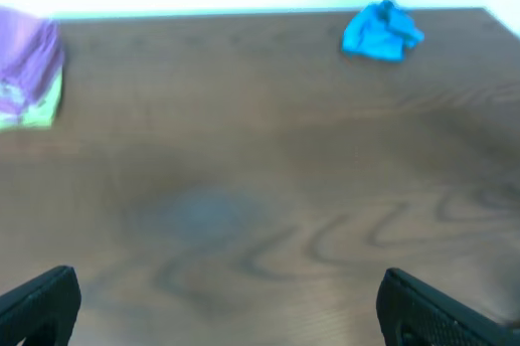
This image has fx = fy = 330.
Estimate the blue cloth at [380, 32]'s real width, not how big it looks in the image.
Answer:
~14 cm.
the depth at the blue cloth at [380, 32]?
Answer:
~72 cm.
